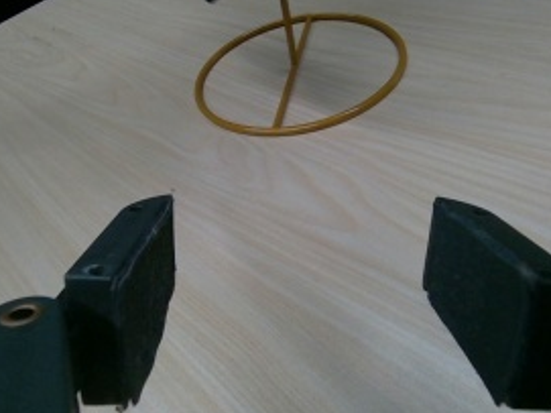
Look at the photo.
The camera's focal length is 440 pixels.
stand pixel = x=299, y=76
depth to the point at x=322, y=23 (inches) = 14.7
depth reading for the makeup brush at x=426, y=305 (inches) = can't see any makeup brush
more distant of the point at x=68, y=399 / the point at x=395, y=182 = point at x=395, y=182
